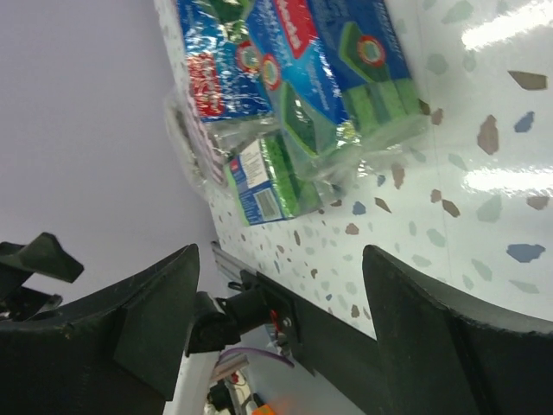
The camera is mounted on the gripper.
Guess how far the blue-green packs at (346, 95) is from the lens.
7.4 in.

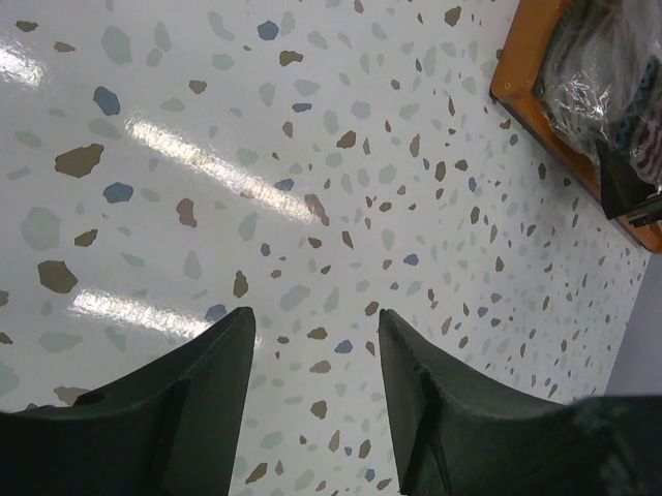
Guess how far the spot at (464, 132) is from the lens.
15.4 in.

